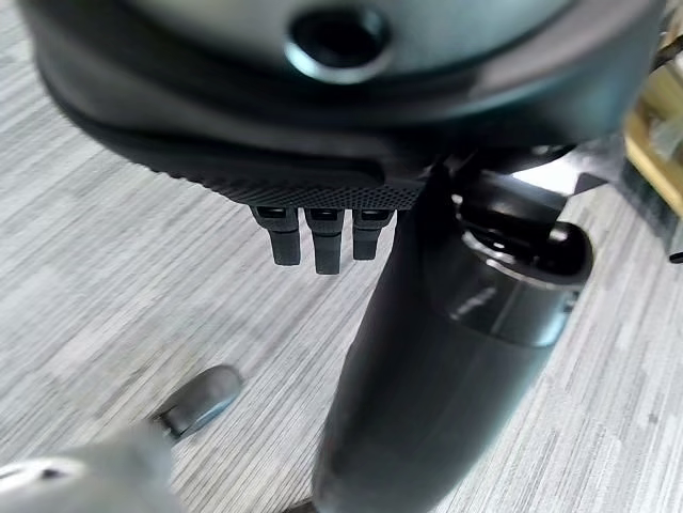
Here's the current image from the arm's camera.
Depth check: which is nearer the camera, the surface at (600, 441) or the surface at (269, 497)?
surface at (269, 497)
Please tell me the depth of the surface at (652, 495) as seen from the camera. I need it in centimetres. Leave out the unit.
82.2
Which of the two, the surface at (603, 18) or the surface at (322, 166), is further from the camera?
surface at (322, 166)
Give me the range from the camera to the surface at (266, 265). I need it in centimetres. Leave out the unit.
58.9
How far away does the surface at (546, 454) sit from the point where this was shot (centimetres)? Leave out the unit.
72.0
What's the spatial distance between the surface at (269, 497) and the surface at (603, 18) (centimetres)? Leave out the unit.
64.8
